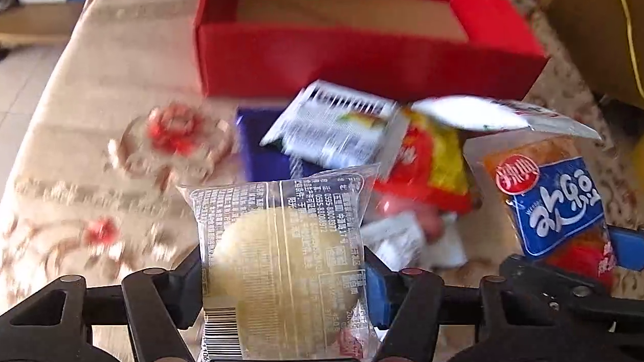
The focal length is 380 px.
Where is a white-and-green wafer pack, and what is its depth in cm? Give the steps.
Position in the image: (333, 128)
Edges: (283, 112), (400, 146)
Apparent size = √((400 - 283)² + (146 - 112)²) = 122 px
Physical size ≈ 8.1 cm
Depth = focal length · physical size / apparent size = 380 · 8.1 / 122 = 25.2 cm
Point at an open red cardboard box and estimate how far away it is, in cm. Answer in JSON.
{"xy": [363, 62], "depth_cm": 27.0}
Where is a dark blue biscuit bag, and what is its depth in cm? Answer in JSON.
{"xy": [261, 154], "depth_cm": 25.1}
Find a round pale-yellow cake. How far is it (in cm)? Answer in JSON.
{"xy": [282, 261], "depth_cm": 13.0}
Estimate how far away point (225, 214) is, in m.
0.14
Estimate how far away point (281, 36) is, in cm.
24.8
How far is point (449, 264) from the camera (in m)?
0.22
